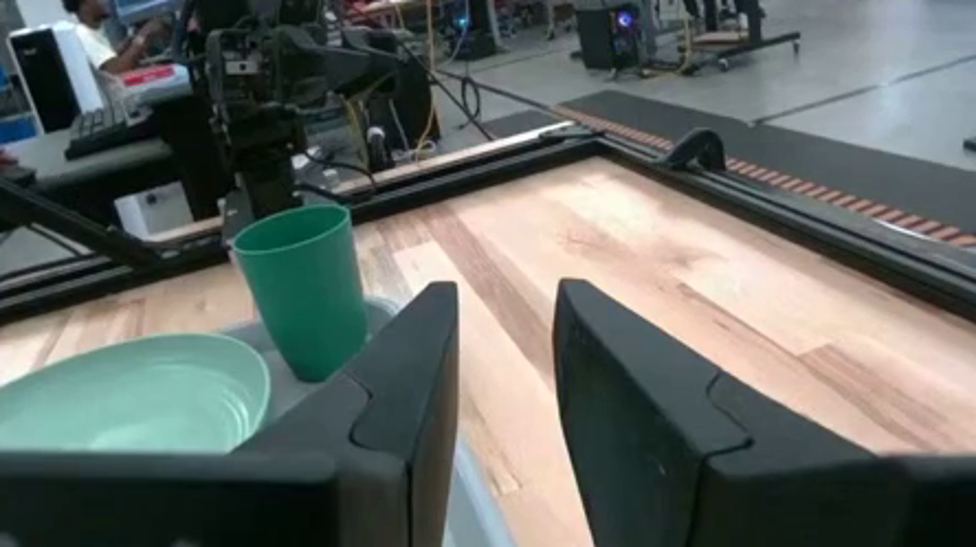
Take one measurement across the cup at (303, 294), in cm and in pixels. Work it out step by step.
Physical size ≈ 6.9 cm
Edge pixels: (260, 312), (358, 272)
Size in the image = √((358 − 260)² + (312 − 272)²) = 106 px
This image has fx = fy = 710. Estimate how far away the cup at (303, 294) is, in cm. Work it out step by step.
Depth = focal length × physical size ÷ size in the image = 710 × 6.9 ÷ 106 = 46.2 cm
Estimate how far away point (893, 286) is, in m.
0.45
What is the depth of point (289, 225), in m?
0.52
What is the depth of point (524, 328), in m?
0.51
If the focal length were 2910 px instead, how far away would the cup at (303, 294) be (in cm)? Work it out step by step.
Depth = focal length × physical size ÷ size in the image = 2910 × 6.9 ÷ 106 = 189.4 cm
